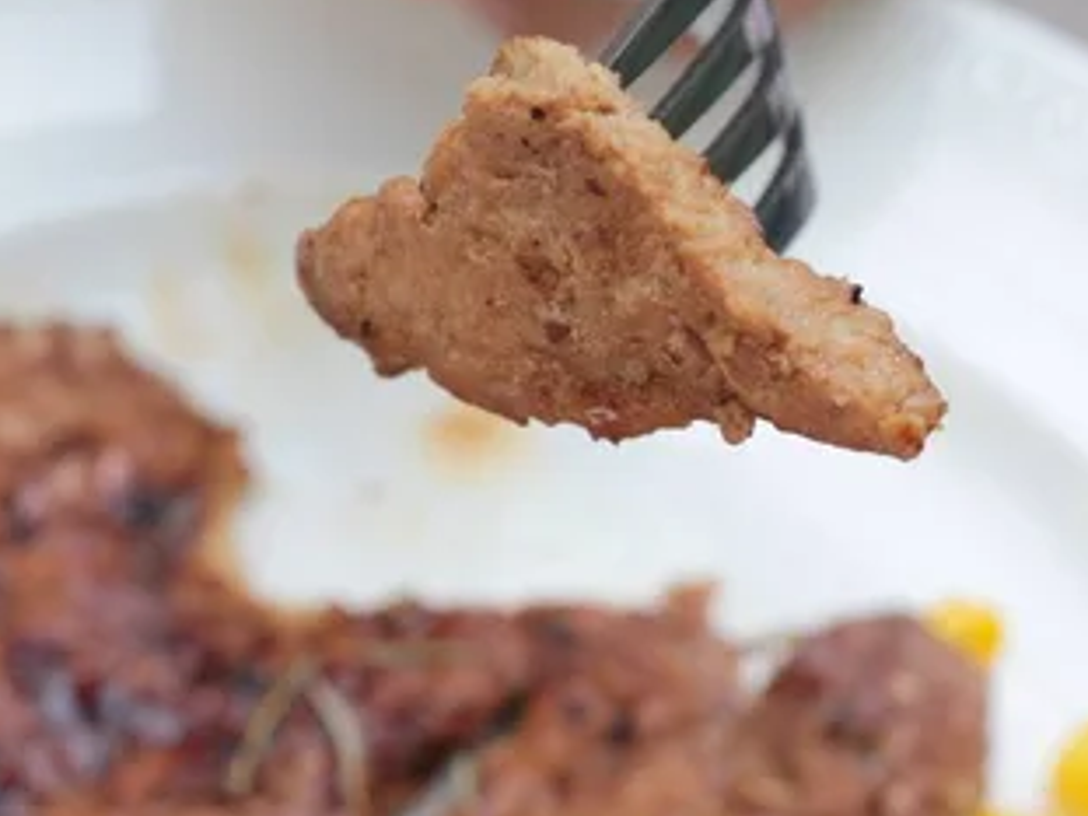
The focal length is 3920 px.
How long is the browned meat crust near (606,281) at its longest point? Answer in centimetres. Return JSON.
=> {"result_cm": 3.8}
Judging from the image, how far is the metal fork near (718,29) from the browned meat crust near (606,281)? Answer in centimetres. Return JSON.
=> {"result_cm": 3.8}
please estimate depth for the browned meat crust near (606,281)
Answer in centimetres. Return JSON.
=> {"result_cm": 24.3}
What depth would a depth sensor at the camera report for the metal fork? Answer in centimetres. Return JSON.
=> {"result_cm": 27.6}
